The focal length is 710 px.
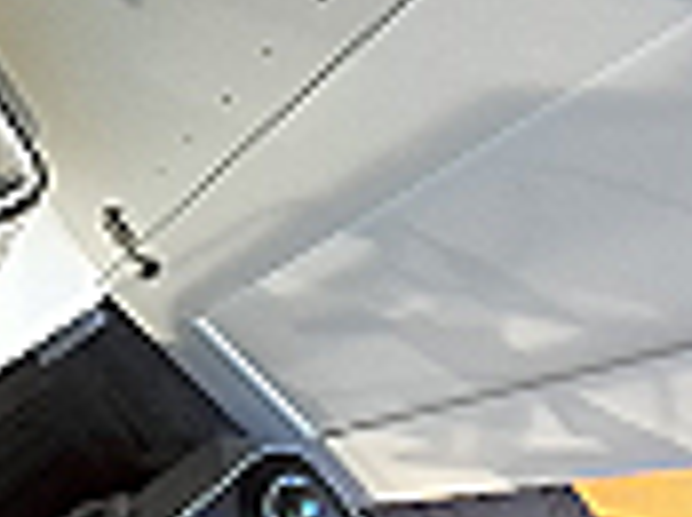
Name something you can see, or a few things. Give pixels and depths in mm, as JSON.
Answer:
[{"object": "small hinge fitting", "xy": [131, 242], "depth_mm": 754}]

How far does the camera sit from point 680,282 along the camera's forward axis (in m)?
0.49

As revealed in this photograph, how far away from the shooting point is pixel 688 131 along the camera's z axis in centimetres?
42.7

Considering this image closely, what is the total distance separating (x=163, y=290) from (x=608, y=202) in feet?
1.58

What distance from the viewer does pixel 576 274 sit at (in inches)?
20.57

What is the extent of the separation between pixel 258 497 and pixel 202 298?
0.22 meters

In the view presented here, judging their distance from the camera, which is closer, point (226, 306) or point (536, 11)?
point (536, 11)

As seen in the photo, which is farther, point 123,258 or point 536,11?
point 123,258

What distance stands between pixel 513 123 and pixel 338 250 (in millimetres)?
200

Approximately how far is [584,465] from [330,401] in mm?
249

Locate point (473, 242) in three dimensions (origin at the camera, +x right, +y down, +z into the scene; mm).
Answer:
(90, -12, 546)

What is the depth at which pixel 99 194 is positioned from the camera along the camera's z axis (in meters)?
0.75

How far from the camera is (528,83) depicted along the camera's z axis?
1.476 ft

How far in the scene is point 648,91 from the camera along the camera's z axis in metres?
0.42

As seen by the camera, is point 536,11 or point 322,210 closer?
point 536,11

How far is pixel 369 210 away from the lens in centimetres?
57.2

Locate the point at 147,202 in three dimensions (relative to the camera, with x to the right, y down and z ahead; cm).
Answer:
(-20.6, -5.8, 71.6)

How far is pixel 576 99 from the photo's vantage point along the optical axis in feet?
1.46
